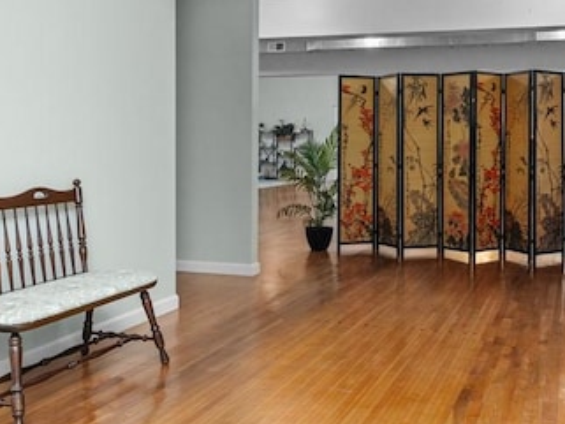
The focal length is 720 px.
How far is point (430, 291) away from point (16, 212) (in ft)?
10.1

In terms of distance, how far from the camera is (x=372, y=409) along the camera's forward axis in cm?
305

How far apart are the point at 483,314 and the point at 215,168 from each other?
261 centimetres

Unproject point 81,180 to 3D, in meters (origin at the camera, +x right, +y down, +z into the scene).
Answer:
(-1.08, -0.18, 4.07)

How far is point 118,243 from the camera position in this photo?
14.4 feet

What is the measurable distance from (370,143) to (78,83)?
379 cm

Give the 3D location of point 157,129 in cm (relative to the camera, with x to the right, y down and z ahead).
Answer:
(-79, -53, 472)

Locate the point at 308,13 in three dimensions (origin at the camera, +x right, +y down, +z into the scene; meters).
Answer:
(0.35, -2.58, 9.27)

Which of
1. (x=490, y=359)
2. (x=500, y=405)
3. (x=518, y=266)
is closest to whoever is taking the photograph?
(x=500, y=405)

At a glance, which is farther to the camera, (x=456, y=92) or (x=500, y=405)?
(x=456, y=92)

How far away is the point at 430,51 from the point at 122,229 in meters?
7.81

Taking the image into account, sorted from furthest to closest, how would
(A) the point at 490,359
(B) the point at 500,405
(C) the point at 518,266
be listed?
(C) the point at 518,266 > (A) the point at 490,359 > (B) the point at 500,405

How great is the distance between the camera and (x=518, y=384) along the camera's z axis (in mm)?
3294

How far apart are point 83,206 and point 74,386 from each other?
1.02 metres

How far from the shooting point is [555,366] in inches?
139

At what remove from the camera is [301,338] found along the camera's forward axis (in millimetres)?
4193

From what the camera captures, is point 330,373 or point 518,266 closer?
point 330,373

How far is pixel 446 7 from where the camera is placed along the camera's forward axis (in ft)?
27.8

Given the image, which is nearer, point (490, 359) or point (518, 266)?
point (490, 359)

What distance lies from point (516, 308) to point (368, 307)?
3.28ft

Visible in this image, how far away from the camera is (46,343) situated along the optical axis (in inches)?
153

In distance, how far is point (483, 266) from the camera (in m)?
6.48

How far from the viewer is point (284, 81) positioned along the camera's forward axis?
18953mm
